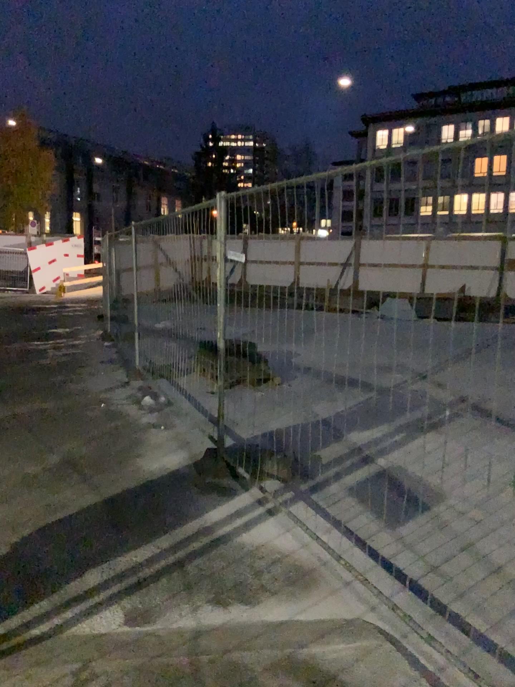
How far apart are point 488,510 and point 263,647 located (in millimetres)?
1870

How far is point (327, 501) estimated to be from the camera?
3.58m

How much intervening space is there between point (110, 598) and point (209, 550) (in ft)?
1.96

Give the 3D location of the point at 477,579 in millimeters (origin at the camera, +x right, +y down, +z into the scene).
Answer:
(1068, 1177, 2756)

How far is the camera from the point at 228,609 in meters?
2.49

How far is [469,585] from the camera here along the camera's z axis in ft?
8.89

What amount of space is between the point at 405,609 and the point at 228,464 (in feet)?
5.82

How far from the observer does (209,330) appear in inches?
180

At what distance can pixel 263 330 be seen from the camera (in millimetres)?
3412

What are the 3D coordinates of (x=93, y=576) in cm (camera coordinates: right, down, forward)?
(-78, 116, 274)

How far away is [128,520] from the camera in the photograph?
3.31 meters

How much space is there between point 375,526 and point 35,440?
112 inches

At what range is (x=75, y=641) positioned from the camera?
2.27 meters

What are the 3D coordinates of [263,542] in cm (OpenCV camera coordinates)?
(3, 111, 308)

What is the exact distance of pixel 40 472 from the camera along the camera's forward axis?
158 inches

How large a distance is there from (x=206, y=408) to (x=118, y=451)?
0.76 metres

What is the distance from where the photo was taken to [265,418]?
340 cm
